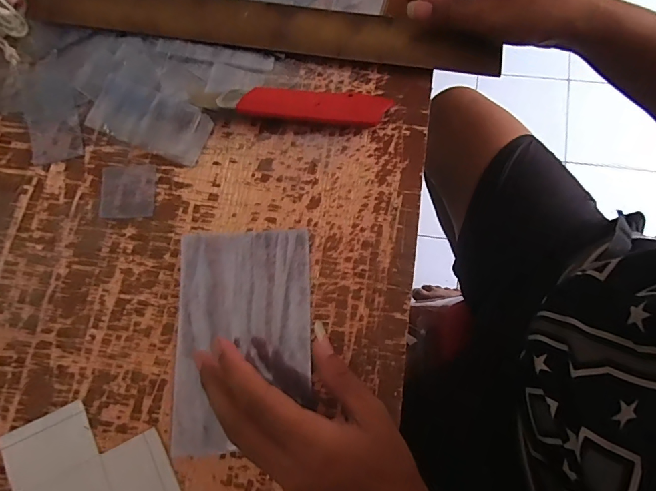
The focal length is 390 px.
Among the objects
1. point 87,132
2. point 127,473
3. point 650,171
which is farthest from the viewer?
point 650,171

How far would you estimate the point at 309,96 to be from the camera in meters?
0.351

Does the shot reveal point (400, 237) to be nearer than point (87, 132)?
Yes

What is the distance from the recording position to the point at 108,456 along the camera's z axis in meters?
0.310

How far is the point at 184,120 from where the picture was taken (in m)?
0.370

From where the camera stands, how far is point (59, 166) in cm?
37.4

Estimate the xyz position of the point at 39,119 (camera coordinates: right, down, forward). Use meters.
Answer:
(-0.259, -0.114, 0.385)

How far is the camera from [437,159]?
715 mm

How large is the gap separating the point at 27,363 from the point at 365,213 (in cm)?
29.7

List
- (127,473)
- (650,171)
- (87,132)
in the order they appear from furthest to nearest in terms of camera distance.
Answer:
(650,171), (87,132), (127,473)

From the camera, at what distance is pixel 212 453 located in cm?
30.4

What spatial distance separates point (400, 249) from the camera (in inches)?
13.07

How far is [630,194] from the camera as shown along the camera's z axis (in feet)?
3.978

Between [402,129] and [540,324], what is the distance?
0.766 feet

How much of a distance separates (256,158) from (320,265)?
0.113 metres

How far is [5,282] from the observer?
1.165ft

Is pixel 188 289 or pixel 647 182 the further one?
pixel 647 182

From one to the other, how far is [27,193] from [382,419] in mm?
359

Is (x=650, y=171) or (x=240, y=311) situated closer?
(x=240, y=311)

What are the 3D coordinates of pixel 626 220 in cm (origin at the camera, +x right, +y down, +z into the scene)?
(39.5, -3.3, 48.5)

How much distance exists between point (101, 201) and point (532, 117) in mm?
1214

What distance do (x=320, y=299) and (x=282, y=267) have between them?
41 mm

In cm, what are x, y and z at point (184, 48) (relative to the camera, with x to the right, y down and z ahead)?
(-13.0, -18.1, 38.0)
